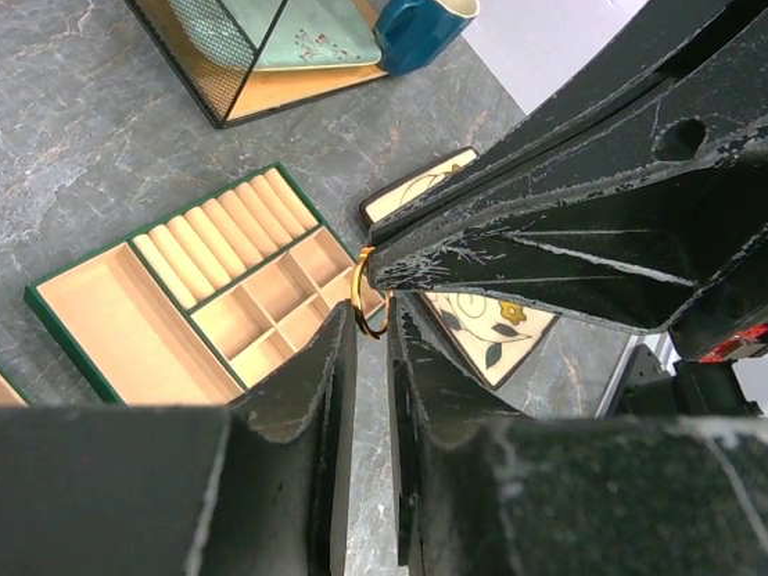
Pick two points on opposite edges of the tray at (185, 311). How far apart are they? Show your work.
True span ≈ 21.5 cm
Edge pixels: (80, 367), (336, 239)
Apparent span = √((336 − 80)² + (367 − 239)²) = 286 px
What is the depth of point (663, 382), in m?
0.569
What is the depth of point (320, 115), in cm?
55.2
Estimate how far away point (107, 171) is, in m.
0.401
